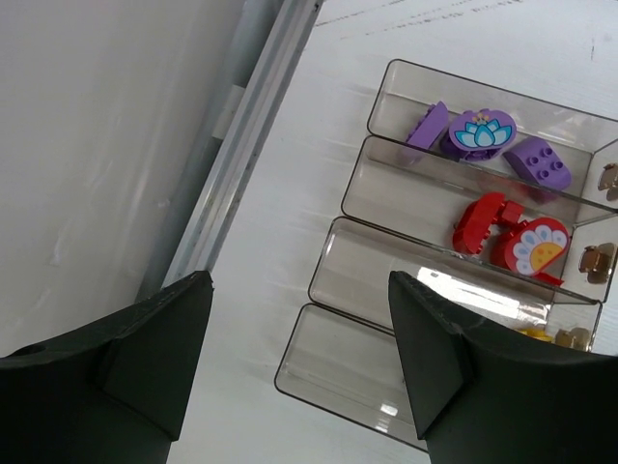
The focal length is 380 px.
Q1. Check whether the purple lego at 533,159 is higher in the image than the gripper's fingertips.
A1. yes

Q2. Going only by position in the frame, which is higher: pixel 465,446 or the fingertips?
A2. the fingertips

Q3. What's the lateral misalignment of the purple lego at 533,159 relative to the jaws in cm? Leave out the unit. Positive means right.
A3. 22.1

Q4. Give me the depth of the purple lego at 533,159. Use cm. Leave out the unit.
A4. 36.3

